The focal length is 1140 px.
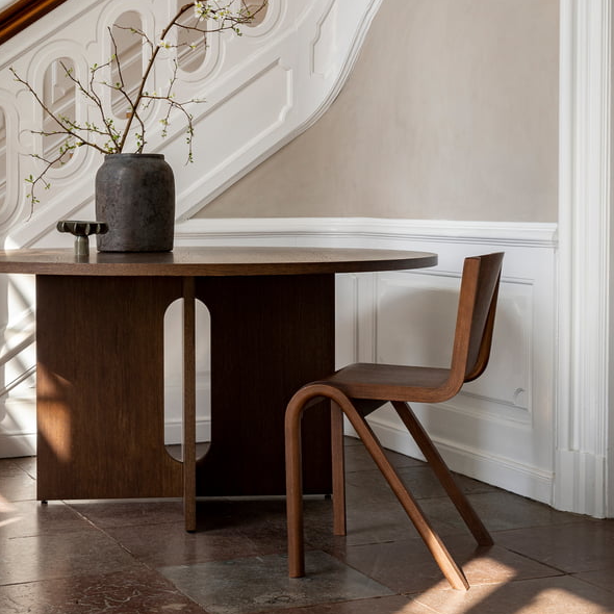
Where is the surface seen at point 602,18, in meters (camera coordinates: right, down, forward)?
(0.86, -0.84, 3.30)

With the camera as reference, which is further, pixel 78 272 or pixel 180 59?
pixel 180 59

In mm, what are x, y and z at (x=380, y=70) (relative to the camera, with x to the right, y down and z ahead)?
(287, -925, 4430)

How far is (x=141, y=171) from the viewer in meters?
3.37

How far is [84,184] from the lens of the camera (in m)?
4.38

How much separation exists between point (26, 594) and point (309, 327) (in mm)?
1260

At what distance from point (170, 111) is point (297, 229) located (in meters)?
0.68

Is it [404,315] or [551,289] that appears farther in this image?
[404,315]

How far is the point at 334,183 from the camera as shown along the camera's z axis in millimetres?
4618

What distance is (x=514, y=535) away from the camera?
3.22 meters

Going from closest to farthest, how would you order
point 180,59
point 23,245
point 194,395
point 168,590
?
1. point 168,590
2. point 194,395
3. point 23,245
4. point 180,59

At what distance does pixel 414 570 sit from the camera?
288cm

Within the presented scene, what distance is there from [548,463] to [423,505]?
423 mm

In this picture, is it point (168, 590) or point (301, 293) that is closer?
point (168, 590)

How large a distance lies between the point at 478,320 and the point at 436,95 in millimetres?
1548

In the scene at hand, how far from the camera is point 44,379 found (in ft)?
11.6

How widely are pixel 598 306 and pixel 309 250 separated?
0.93 meters

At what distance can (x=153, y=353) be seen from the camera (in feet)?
11.6

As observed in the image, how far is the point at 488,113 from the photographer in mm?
3851

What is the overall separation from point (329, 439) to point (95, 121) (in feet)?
5.43

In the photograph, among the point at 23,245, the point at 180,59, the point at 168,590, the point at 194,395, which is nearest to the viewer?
the point at 168,590

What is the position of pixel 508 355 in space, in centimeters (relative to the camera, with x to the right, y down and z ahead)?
(67, 16, 379)

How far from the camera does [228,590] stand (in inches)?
107
